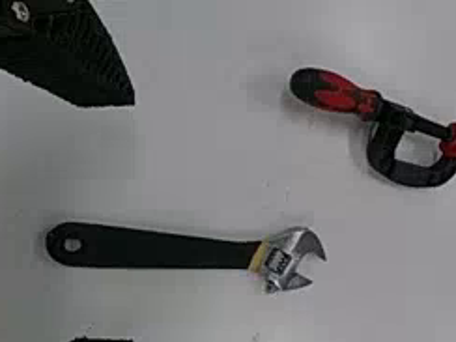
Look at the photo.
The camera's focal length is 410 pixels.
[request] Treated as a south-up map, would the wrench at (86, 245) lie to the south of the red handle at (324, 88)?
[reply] No.
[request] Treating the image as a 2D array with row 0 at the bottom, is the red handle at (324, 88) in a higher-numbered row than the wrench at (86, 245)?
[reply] Yes.
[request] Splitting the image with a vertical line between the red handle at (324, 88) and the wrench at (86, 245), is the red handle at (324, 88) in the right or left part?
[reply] Right.
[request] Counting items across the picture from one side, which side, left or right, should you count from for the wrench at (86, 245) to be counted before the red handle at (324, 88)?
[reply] Left.
